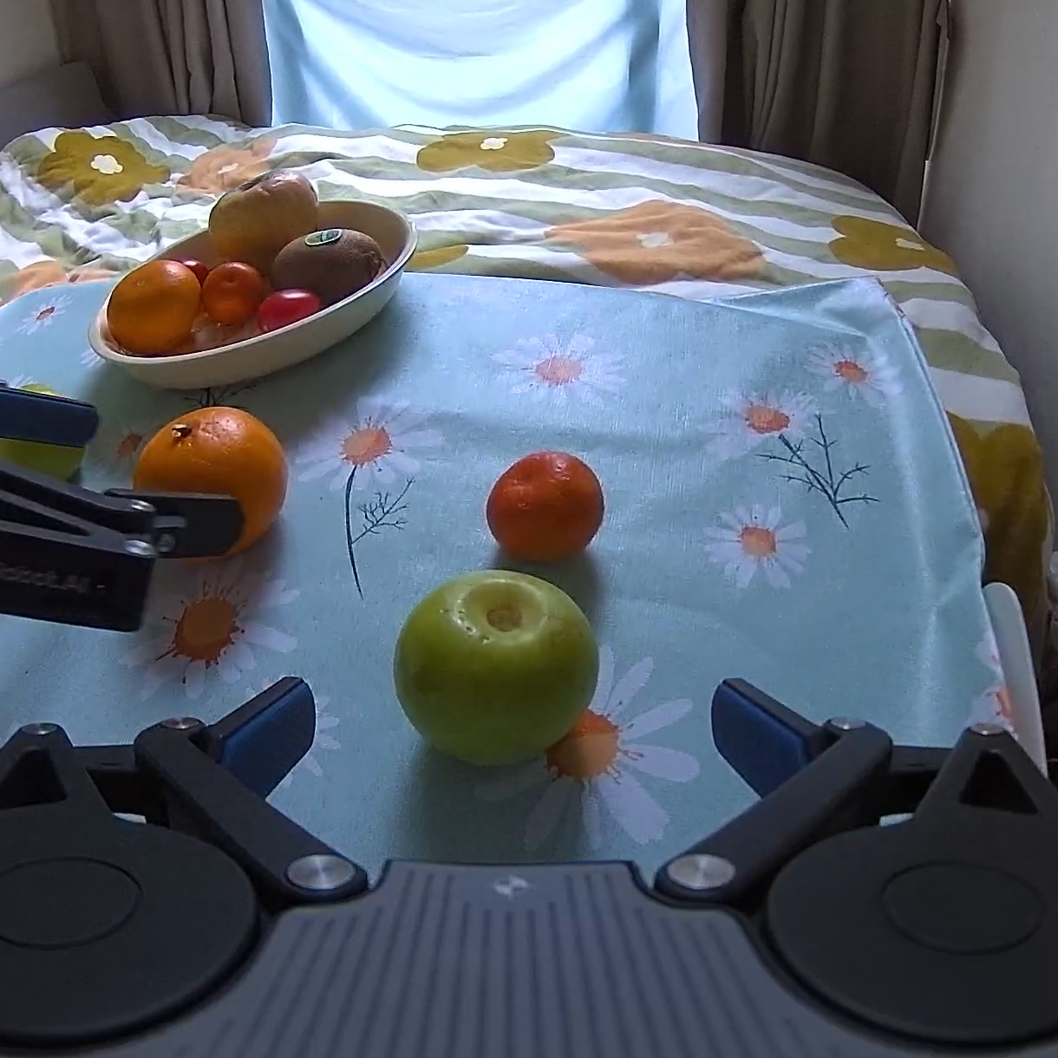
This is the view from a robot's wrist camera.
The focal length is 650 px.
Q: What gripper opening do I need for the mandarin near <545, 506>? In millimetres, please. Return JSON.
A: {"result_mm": 39}
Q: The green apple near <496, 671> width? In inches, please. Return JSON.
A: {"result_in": 2.0}
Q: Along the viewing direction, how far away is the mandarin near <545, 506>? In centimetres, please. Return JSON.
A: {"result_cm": 20.4}
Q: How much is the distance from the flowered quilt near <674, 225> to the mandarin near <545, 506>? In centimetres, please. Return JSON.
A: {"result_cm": 75.0}
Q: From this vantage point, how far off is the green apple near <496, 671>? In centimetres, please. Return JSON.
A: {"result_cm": 14.6}
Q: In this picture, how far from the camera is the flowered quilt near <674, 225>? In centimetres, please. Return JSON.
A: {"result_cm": 79.3}
